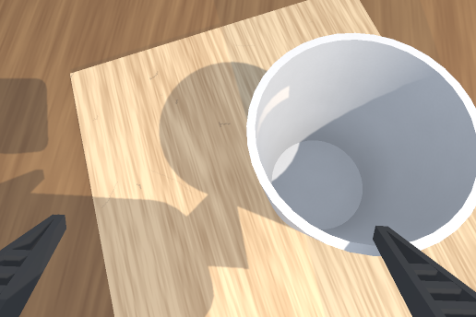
**To point the jaws dead-on at point column 456, row 29, how much should they move horizontally and vertically in the end effector's frame (m)? No need to be exact. Answer in JSON. Positive means right and down.**
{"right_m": 0.16, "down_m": -0.04}

**How far must the arm move sideways so the gripper is aligned with the cup (m)? No need to be exact. Answer in JSON. Count right as positive.**
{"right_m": 0.08}

**Ignoring left-right and up-down, how far ahead of the fingers along the gripper's pointing direction is the cup (m)? No need to be exact. Answer in JSON.**
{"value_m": 0.08}

